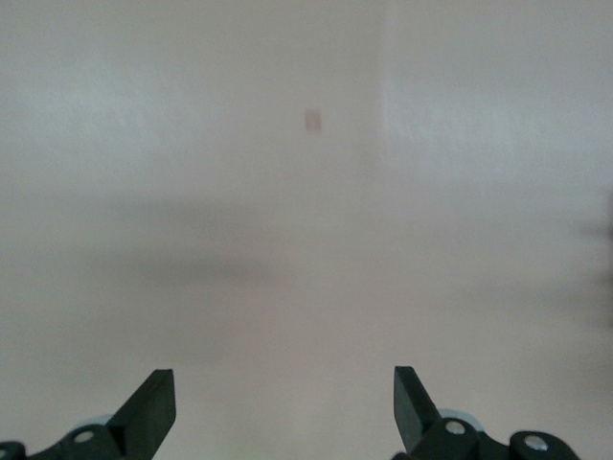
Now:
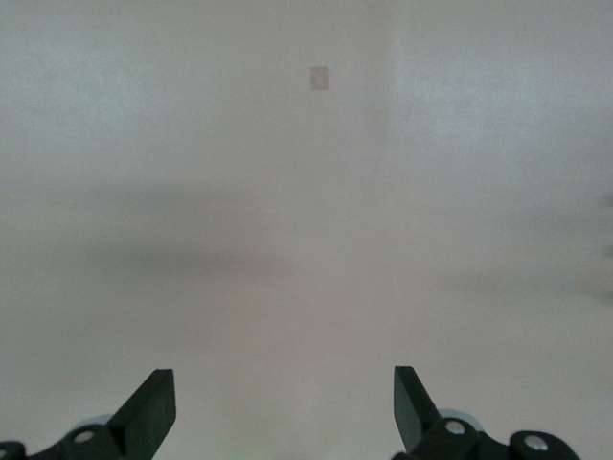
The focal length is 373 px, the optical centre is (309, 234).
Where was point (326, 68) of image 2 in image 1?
[319, 112]
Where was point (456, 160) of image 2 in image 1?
[438, 193]
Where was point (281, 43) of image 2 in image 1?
[280, 91]
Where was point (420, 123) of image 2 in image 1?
[405, 159]
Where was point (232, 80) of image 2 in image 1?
[237, 123]
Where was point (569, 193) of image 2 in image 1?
[544, 222]
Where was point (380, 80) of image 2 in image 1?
[368, 122]
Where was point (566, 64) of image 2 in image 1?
[536, 108]
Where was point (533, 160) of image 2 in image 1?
[510, 193]
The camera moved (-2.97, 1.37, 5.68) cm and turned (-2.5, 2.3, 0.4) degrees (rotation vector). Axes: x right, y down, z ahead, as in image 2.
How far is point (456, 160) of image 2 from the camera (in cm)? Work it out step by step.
Same point in image 1: (438, 193)
Lens distortion: small
With the camera's turn undone = (438, 193) rotated by (2.5, -2.3, -0.4) degrees = (422, 176)
Shift in x = 422 - 456 = -34 px
Pixels from centre = 422 - 309 = 113 px
Depth = (focal length · move right - pixels from centre · move ahead) / shift = (373 · (-2.97) - 113 · 5.68) / (-34) = (-1107.81 - 641.84) / (-34) = -1749.65 / (-34) = 51.5 cm
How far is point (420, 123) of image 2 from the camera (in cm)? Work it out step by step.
Same point in image 1: (405, 159)
Lens distortion: small
With the camera's turn undone = (405, 159) rotated by (2.5, -2.3, -0.4) degrees = (389, 142)
Shift in x = 389 - 420 = -31 px
Pixels from centre = 389 - 309 = 80 px
Depth = (focal length · move right - pixels from centre · move ahead) / shift = (373 · (-2.97) - 80 · 5.68) / (-31) = (-1107.81 - 454.4) / (-31) = -1562.21 / (-31) = 50.4 cm
